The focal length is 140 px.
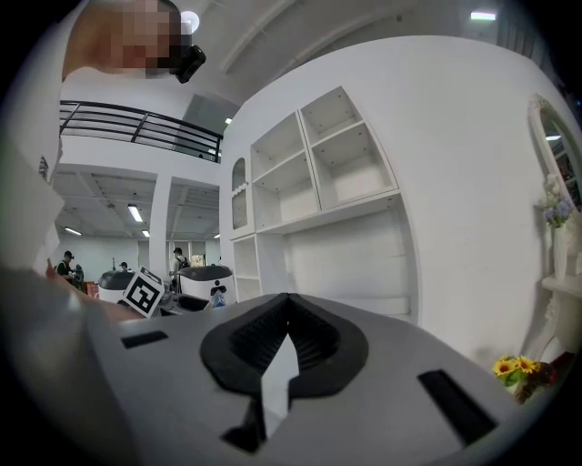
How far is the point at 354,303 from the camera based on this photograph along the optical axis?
63.3 centimetres

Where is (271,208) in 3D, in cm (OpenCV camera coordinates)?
(-12.6, -13.4, 90.9)

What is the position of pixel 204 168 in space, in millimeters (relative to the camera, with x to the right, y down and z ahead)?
(-1447, -1008, 1972)

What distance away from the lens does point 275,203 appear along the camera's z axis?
94.9 cm

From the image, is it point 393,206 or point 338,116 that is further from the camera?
point 338,116

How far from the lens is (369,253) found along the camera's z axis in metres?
0.631

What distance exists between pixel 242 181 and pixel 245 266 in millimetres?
601

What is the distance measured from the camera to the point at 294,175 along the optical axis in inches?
31.59

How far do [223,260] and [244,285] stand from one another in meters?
1.084

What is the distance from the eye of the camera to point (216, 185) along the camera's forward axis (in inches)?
83.41

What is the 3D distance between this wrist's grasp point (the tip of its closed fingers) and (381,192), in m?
0.462

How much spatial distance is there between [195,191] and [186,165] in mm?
632

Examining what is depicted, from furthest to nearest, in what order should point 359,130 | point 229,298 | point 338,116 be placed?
point 229,298 → point 338,116 → point 359,130

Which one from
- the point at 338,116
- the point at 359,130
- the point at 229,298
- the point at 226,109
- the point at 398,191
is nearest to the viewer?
the point at 398,191

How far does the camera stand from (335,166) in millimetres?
728

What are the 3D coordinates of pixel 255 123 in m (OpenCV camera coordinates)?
(-0.419, -1.294, 1.410)

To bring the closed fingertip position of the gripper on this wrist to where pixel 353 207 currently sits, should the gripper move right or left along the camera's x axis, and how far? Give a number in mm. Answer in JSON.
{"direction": "right", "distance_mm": 242}

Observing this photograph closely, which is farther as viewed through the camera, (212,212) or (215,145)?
(212,212)

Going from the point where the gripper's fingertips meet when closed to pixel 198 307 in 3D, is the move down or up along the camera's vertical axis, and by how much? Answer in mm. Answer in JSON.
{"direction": "down", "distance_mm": 157}

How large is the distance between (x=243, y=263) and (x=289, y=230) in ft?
1.400

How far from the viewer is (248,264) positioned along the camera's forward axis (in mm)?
973

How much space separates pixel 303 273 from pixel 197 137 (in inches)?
126.53

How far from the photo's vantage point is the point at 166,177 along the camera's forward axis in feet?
5.008

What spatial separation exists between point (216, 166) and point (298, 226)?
2.254 m

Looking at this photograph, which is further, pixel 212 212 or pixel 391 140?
pixel 212 212

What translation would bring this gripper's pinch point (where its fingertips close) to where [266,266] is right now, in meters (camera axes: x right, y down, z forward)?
(-0.127, 0.164, 0.660)

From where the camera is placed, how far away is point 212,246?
690.0cm
